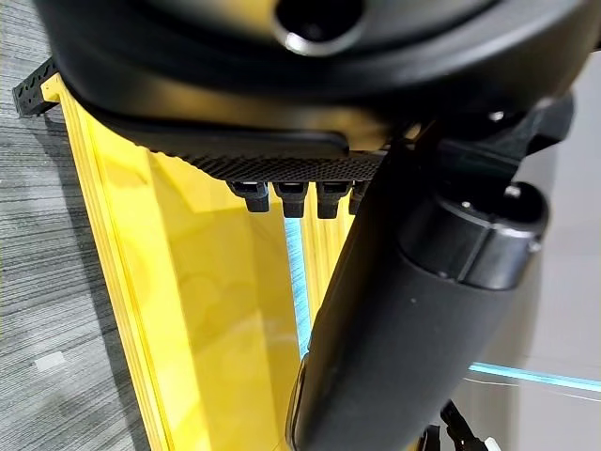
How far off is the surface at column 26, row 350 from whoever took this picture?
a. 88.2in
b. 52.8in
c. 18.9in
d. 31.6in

c

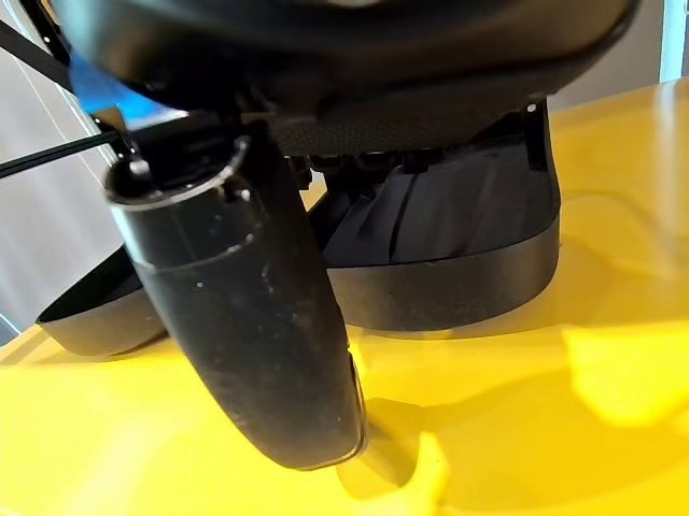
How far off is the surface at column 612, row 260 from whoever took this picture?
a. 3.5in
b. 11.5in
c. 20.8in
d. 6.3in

d

